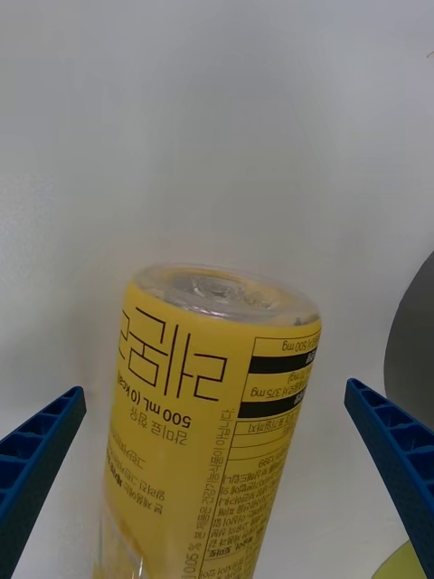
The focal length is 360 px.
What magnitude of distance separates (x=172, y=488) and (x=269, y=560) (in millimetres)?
161

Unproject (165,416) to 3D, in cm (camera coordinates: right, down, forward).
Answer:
(-1.3, 3.4, 9.4)

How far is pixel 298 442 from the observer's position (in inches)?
7.44

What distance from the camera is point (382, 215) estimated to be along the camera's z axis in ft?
0.535

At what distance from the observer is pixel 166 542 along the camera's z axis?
0.337 feet

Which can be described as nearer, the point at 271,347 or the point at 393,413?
the point at 271,347

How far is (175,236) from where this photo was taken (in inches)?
5.45

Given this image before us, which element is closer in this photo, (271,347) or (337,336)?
(271,347)

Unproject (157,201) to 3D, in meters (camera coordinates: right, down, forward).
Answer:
(-0.022, -0.033, 0.133)

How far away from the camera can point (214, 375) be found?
8.9 cm

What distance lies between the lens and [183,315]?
3.48 inches

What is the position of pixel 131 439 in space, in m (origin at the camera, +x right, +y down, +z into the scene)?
(-0.024, 0.043, 0.102)

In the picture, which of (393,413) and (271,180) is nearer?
(393,413)

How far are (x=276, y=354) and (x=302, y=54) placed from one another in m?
0.115

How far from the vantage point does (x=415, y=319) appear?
0.171m

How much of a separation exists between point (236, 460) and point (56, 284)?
8.8 cm

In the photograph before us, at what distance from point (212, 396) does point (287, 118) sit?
11.0 cm

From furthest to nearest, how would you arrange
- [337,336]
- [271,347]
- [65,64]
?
1. [337,336]
2. [65,64]
3. [271,347]

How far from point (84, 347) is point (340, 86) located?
146mm

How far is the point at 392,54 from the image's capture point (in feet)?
0.468

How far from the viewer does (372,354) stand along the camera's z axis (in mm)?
186

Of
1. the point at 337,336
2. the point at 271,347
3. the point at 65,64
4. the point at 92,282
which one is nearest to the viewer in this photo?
the point at 271,347

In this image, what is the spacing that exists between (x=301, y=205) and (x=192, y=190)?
4.8 cm
